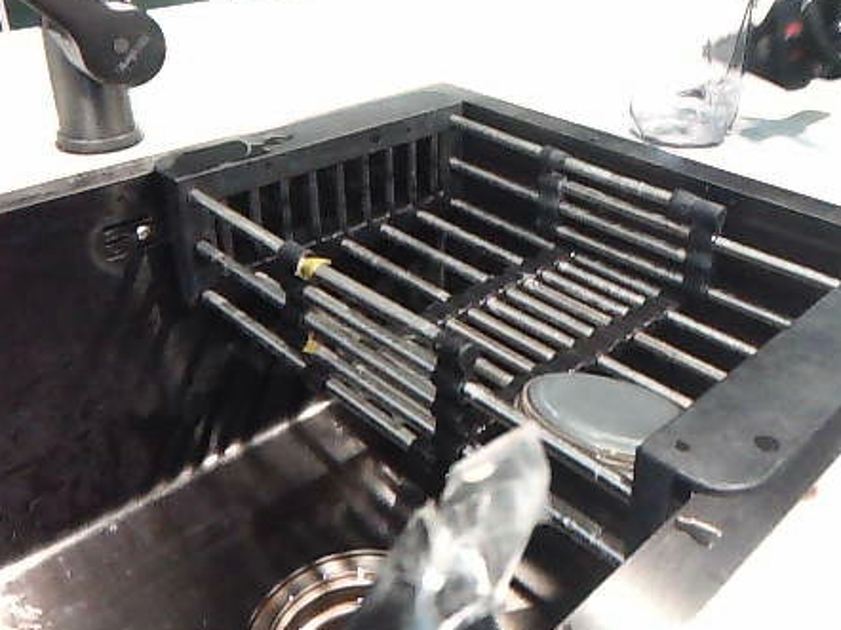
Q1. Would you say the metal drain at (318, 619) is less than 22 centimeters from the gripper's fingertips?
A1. no

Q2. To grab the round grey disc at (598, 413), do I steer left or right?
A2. right

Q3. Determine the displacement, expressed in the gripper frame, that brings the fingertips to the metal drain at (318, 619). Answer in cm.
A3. 9.7 centimeters left, 33.1 centimeters down and 23.5 centimeters forward

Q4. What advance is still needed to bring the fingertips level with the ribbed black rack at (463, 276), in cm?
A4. approximately 37.9 centimeters

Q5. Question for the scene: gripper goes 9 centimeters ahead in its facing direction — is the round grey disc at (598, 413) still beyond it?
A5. yes

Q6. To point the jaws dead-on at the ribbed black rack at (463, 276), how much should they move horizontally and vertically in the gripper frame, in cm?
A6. 2.6 centimeters left and 20.7 centimeters down

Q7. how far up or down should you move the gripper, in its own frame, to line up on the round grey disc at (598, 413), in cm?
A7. 17.5 centimeters down

